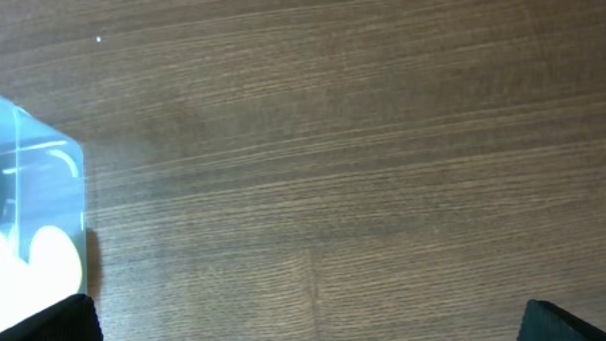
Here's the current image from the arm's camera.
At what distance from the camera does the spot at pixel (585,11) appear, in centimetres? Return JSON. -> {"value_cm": 27.4}
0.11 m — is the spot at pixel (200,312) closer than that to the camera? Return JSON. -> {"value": false}
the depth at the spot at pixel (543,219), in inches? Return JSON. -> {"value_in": 9.8}
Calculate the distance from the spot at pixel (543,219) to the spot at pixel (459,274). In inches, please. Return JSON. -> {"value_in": 2.3}
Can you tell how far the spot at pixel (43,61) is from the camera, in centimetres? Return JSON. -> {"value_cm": 31.8}
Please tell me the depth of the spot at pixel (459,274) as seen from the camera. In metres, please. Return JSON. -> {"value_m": 0.249}
